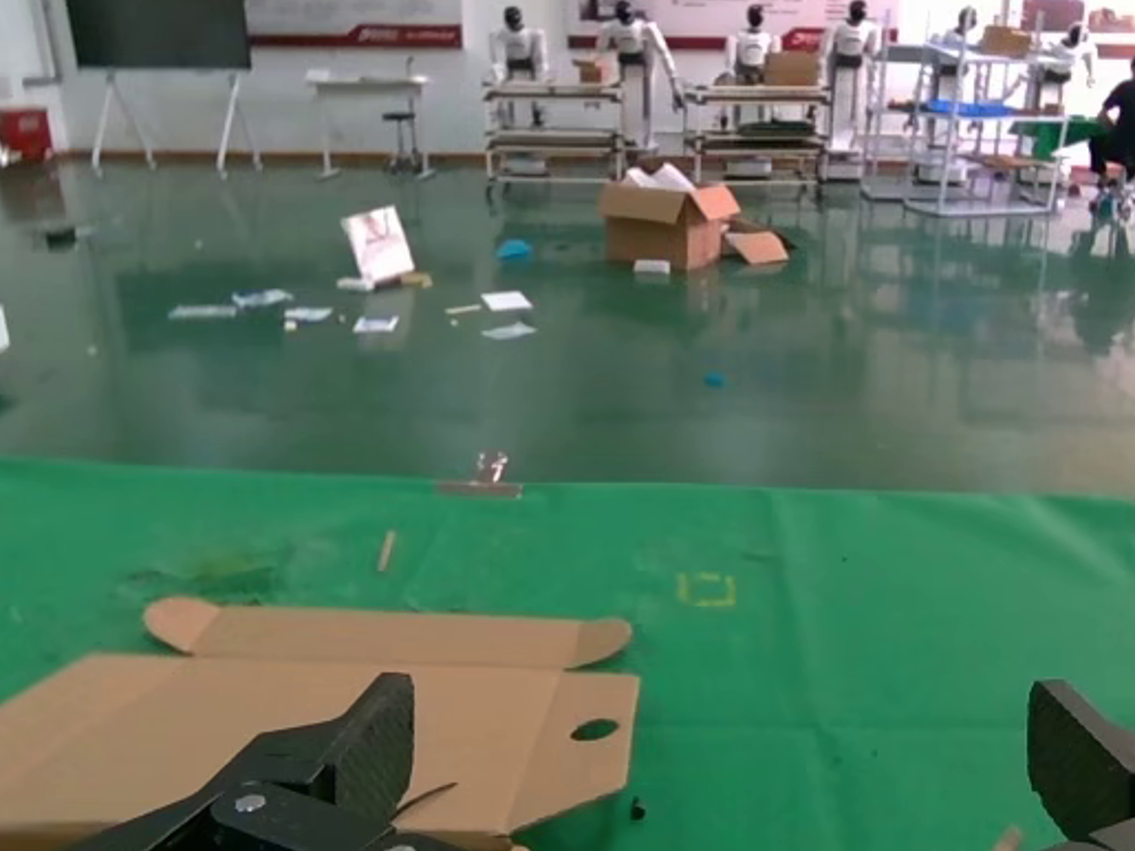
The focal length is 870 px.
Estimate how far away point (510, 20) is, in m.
5.186
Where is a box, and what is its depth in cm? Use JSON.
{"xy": [673, 225], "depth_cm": 414.1}
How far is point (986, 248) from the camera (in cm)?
503.3
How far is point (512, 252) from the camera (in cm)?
445.6
